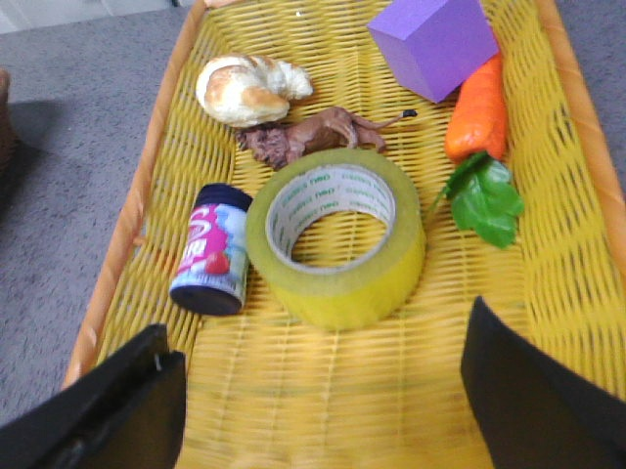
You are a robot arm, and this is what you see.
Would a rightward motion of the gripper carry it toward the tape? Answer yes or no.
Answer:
Yes
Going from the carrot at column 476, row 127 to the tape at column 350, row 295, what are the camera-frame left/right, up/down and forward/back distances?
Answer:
Left 3.5 in; down 4.1 in; back 2.2 in
